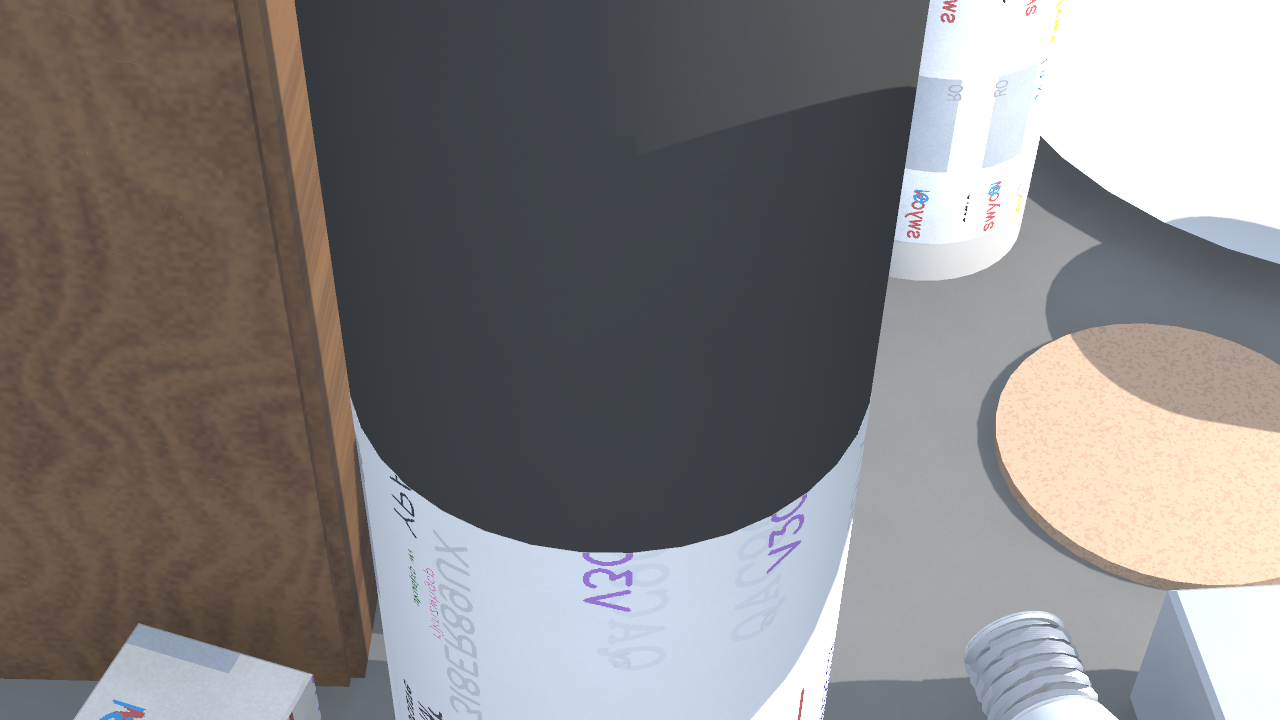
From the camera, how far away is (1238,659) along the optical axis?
38.8 cm

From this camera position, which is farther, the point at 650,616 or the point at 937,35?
the point at 937,35

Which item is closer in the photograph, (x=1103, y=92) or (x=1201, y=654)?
(x=1201, y=654)

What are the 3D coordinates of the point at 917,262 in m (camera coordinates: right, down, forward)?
(0.085, -0.030, 0.540)

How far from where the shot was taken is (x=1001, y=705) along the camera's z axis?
39.9 cm

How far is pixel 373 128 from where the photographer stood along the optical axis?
22.5 cm

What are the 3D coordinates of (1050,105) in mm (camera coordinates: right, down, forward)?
(138, -85, 590)

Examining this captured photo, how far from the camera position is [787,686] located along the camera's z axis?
12.21 inches

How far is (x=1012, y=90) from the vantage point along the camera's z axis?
0.501 m

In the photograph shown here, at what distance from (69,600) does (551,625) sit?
0.179m

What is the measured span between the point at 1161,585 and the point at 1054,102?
0.198 m

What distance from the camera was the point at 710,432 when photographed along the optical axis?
0.819 ft

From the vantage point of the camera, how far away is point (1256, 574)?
1.501 feet

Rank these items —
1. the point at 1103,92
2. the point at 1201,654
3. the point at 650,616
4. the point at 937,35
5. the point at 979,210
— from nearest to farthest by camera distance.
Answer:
1. the point at 650,616
2. the point at 1201,654
3. the point at 937,35
4. the point at 979,210
5. the point at 1103,92

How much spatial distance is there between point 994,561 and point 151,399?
0.224 metres

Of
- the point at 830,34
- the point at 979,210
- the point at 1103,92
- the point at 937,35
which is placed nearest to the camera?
the point at 830,34

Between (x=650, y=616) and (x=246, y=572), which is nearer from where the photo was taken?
(x=650, y=616)

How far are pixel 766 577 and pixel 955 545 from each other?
19.9 centimetres

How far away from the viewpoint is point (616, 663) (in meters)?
0.283

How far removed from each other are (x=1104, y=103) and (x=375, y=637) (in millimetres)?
314

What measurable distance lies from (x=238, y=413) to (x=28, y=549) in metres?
0.071

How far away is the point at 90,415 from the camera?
368 mm

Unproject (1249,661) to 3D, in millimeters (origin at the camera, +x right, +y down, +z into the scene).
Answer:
(134, 66, 388)
